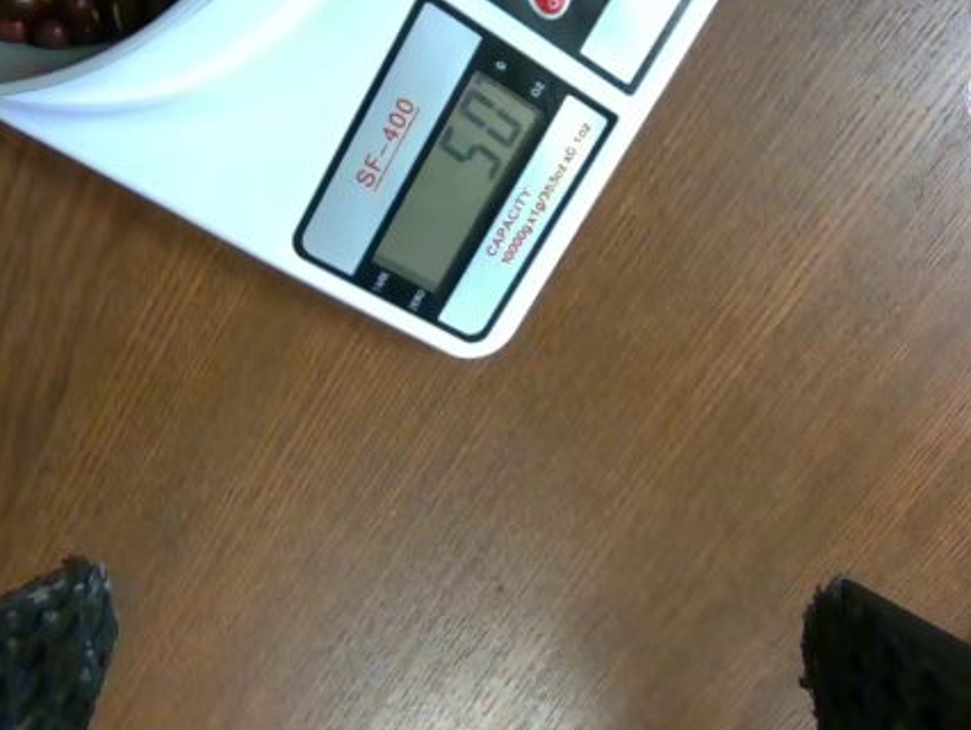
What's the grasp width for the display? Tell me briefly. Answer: The width of the display is 1.8 cm.
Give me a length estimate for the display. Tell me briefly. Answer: Judging from the image, the display is about 5.2 cm long.
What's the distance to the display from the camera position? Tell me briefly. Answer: The z-distance from the camera to the display is 17.8 cm.
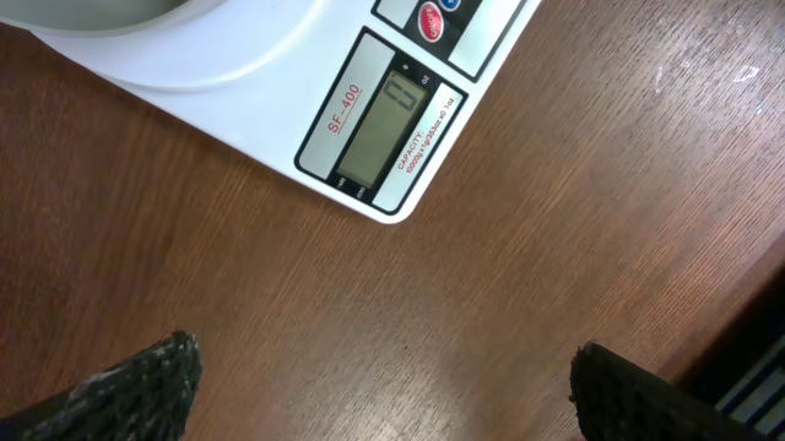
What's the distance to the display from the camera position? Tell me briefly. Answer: The z-distance from the camera to the display is 17.9 cm.
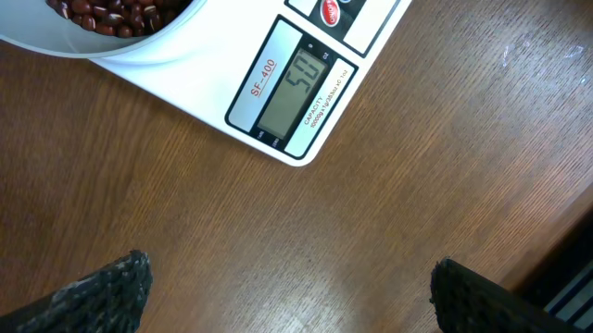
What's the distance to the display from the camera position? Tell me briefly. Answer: The z-distance from the camera to the display is 17.6 cm.
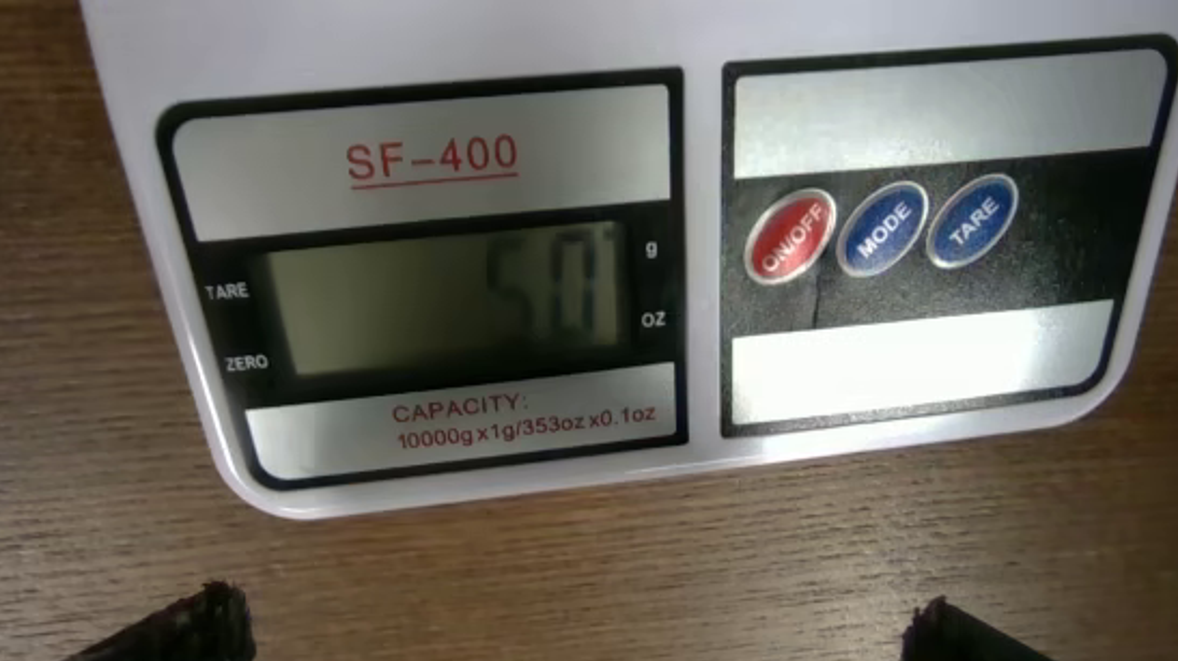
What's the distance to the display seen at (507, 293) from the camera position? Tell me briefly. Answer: The z-distance from the camera to the display seen at (507, 293) is 10.1 cm.
